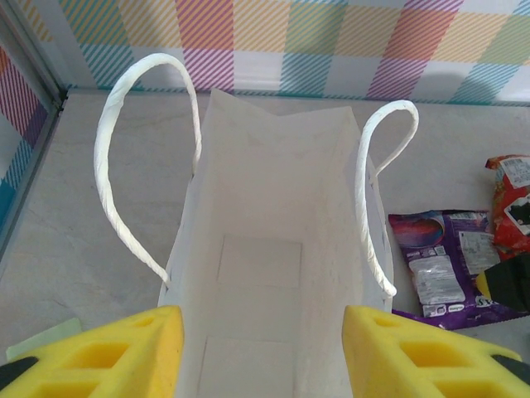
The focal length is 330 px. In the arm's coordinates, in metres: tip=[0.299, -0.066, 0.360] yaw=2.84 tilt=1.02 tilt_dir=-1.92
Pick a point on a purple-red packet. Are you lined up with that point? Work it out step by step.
Purple-red packet: at (445, 245)
Where the gripper would land if it went straight down: (238, 383)
Error right in the image ≈ 0.280 m
Error up in the image ≈ 0.164 m
Image right, in the arm's axes = (cos(yaw), sin(yaw)) = (cos(2.84), sin(2.84)) = (-0.955, 0.297)
Image up, in the arm's axes = (-sin(yaw), cos(yaw)) = (-0.297, -0.955)
Move = error right × image right + error up × image up = 0.280 × (-0.955, 0.297) + 0.164 × (-0.297, -0.955) = (-0.316, -0.073) m
New position = tip + move = (0.299, -0.066) + (-0.316, -0.073) = (-0.017, -0.139) m
Distance to move = √((-0.316)² + (-0.073)²) = 0.324 m
Lined up (within 0.02 m)? 0.324 ≥ 0.02, so no
